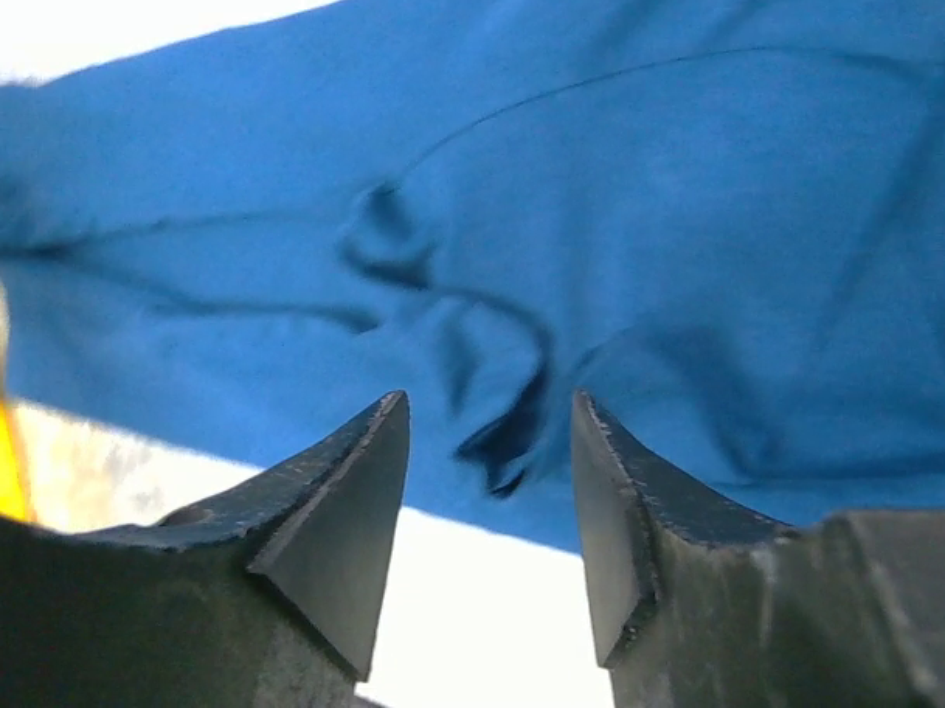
> Is the blue cloth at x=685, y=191 less than 21 cm from where the fingers end?
(1) Yes
(2) No
(1) Yes
